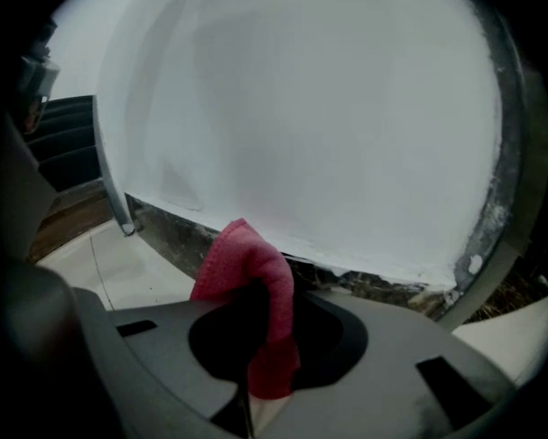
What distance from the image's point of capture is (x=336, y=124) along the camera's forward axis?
0.08 meters

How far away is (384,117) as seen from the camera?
0.205ft

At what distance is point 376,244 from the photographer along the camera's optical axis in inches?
3.57

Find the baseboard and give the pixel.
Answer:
(177, 240)

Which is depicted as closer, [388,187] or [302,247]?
[388,187]

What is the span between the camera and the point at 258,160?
0.372 ft

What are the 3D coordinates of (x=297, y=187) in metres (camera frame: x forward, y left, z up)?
(0.107, -0.019, 0.026)

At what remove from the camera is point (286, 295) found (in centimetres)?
8.8

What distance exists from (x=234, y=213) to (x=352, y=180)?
0.374 ft

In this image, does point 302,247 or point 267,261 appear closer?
point 267,261

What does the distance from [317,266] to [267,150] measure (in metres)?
0.10

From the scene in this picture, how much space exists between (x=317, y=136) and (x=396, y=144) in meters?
0.06

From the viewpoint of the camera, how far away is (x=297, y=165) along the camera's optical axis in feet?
0.33

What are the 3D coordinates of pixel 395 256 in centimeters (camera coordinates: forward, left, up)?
(8.5, -9.8, -3.2)

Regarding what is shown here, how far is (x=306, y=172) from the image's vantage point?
100mm

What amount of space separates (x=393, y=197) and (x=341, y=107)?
75 millimetres

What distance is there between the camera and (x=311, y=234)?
11.2 cm

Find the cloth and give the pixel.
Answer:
[250,268]
